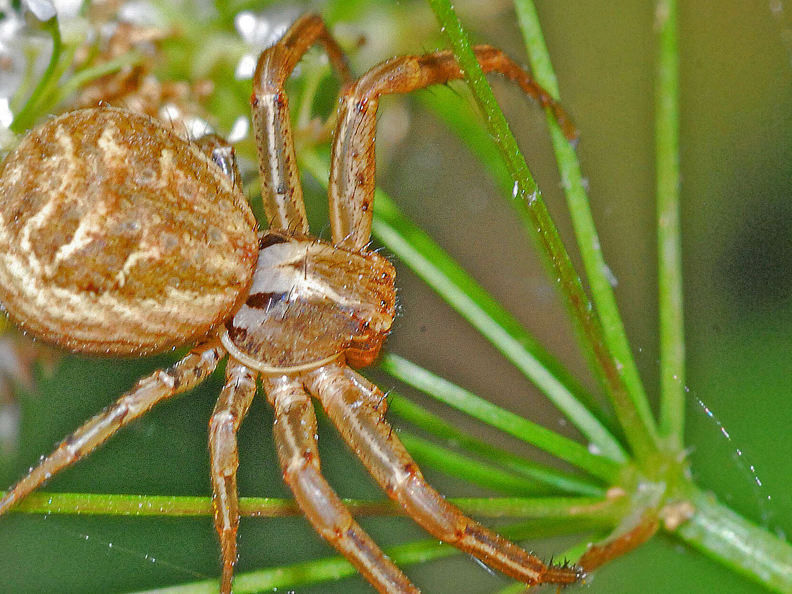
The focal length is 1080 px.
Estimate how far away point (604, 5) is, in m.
0.023
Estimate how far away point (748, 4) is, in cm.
2.2
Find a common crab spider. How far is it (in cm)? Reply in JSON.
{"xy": [231, 292], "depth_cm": 1.7}
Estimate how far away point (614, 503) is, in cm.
1.7
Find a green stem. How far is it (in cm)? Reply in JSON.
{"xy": [476, 311], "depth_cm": 1.7}
